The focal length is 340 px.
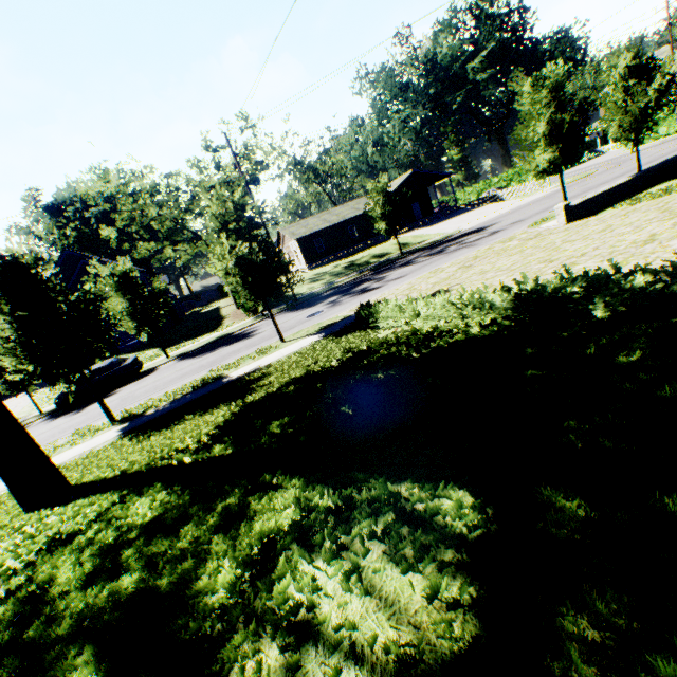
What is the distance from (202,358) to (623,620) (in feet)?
64.3

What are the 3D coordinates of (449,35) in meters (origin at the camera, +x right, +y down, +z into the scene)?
(25.06, -68.72, 76.75)

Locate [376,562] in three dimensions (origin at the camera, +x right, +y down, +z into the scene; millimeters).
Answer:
(243, 1448, 2191)

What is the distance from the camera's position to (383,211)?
25.8m

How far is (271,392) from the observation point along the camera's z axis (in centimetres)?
764

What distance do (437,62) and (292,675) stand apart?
97423 millimetres

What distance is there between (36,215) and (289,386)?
88938mm

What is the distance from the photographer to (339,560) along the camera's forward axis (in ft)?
7.30

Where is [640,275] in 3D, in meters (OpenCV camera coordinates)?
(3.65, -0.76, 4.09)

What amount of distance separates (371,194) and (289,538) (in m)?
26.1

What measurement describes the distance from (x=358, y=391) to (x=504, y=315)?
8.65 ft

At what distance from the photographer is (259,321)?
23750 mm

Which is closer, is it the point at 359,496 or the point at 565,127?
the point at 359,496

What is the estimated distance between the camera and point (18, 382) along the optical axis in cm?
2044

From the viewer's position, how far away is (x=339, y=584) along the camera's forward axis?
2150 millimetres

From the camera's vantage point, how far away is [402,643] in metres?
1.69

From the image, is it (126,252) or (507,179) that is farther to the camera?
(126,252)

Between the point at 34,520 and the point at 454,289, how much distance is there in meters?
12.0

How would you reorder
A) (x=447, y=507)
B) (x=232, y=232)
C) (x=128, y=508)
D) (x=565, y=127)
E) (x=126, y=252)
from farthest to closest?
1. (x=126, y=252)
2. (x=565, y=127)
3. (x=232, y=232)
4. (x=128, y=508)
5. (x=447, y=507)

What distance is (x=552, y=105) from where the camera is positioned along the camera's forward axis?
53.5 feet

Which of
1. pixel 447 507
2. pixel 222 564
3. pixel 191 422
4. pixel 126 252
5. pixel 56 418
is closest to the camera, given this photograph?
pixel 447 507

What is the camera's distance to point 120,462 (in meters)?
7.75

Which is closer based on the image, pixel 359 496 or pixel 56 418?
pixel 359 496
